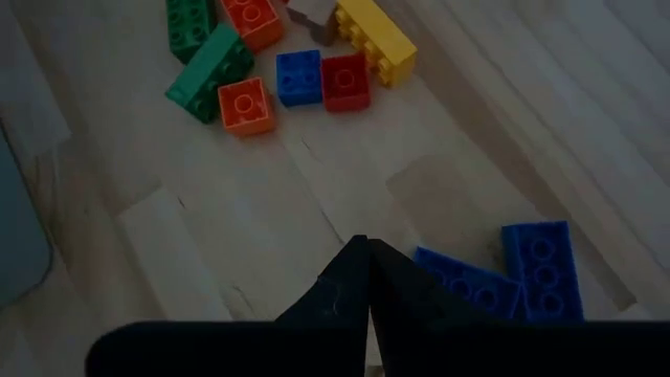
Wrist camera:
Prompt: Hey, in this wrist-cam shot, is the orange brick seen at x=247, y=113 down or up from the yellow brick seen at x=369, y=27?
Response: down

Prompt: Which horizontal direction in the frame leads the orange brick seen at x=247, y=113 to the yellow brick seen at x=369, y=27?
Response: right

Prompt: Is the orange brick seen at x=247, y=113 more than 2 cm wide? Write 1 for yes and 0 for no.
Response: 1

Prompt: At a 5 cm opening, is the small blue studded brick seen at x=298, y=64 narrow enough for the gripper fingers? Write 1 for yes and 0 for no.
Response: 1

